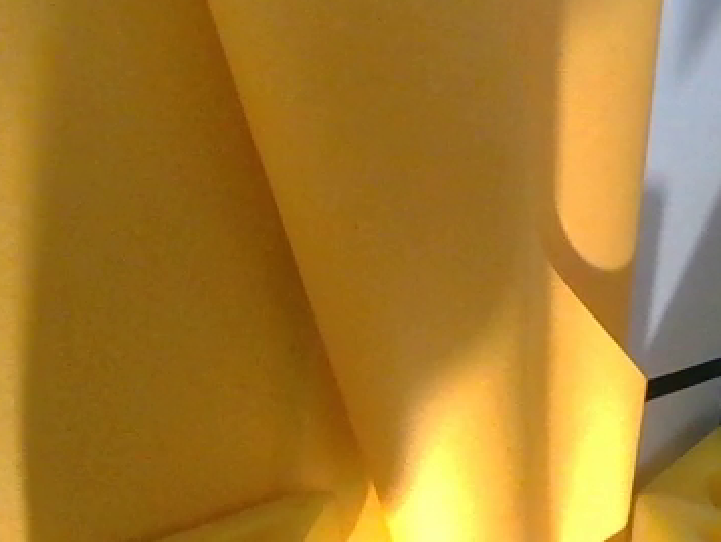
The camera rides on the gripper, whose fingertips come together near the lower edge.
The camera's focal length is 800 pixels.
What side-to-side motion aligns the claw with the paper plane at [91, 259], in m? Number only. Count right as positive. -0.036
